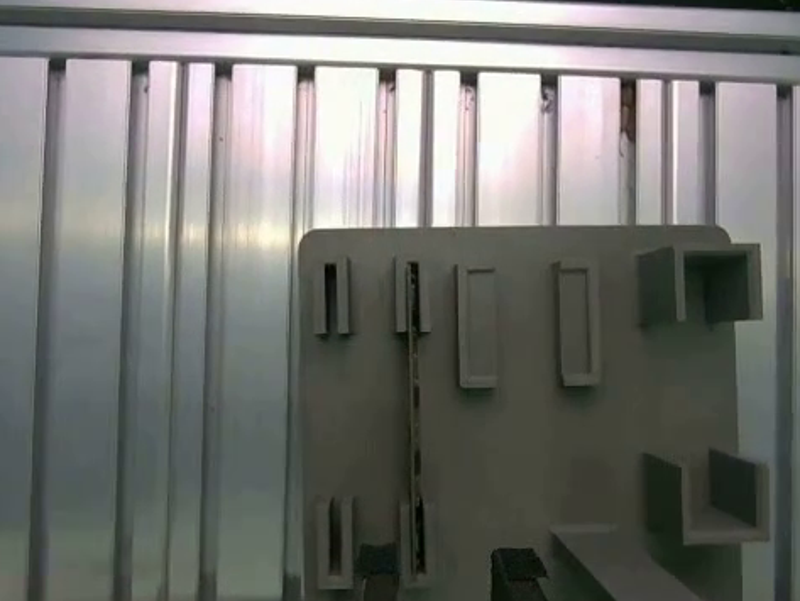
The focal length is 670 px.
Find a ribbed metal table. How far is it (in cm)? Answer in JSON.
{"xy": [85, 408], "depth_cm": 31.4}
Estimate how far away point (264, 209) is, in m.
0.321
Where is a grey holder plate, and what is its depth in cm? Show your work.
Pixel: (523, 457)
Edge pixels: (304, 463), (737, 455)
Apparent span = √((737 - 304)² + (463 - 455)²) = 433 px
Physical span ≈ 19.7 cm
Depth = focal length · physical span / apparent span = 670 · 19.7 / 433 = 30.5 cm
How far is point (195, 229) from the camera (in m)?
0.320
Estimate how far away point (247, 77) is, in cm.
32.3
